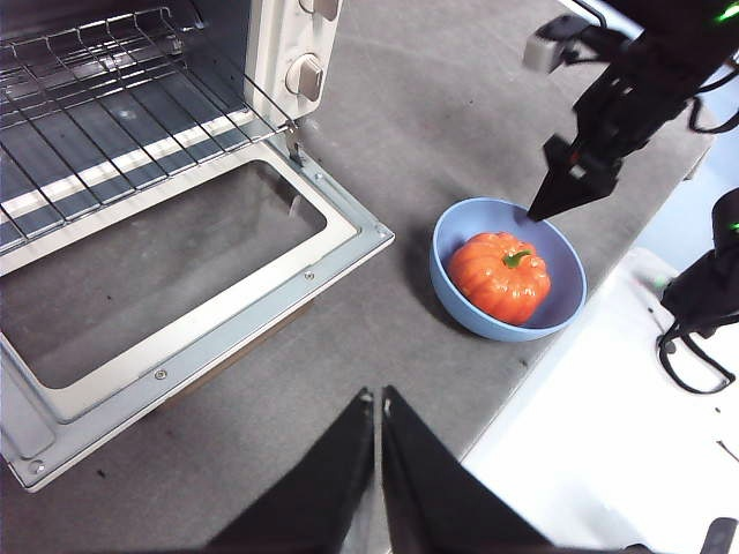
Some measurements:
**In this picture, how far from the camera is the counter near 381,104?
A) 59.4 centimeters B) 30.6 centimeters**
A

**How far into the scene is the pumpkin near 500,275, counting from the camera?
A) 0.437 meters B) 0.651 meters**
A

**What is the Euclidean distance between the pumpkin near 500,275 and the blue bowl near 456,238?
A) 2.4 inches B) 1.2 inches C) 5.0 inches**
A

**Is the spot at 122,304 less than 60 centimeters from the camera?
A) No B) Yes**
B

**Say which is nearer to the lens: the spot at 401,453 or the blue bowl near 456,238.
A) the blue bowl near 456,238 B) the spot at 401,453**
B

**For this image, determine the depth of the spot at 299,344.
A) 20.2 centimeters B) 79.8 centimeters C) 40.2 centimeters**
C

